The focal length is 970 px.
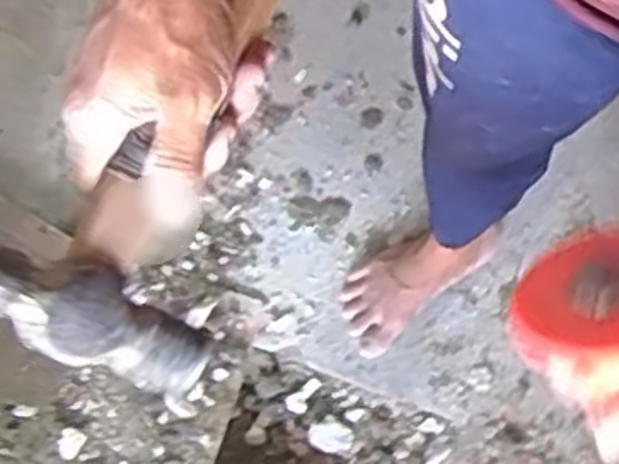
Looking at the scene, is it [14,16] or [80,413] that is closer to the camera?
[14,16]

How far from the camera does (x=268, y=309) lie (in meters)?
1.237

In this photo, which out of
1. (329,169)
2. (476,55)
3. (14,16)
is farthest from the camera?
(329,169)

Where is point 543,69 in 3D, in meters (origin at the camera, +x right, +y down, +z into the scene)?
(0.146, -0.102, 0.604)

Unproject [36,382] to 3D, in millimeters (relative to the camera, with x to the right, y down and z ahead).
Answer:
(-331, 184, 1190)

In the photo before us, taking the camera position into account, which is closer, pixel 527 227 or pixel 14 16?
pixel 14 16

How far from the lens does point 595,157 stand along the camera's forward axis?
3.990 ft

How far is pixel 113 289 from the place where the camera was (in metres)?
0.416

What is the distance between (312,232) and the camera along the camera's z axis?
1.257 m

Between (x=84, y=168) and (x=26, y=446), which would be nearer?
(x=84, y=168)

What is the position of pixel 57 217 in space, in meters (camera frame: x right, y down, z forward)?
(-0.278, -0.015, 1.096)

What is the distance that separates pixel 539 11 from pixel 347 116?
29.25 inches

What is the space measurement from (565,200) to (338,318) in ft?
1.068

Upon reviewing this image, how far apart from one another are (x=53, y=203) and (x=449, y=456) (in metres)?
0.549

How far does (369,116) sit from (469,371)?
35.9cm

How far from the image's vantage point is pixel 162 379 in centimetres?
43.9

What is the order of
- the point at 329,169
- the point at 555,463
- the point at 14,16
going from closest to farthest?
1. the point at 14,16
2. the point at 555,463
3. the point at 329,169

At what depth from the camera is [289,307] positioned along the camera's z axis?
1239 mm

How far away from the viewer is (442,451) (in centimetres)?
116.7

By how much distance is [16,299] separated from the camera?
15.46 inches

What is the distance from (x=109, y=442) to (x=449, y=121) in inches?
25.77

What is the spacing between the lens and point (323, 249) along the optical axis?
1.252 meters

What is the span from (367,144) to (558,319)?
900mm
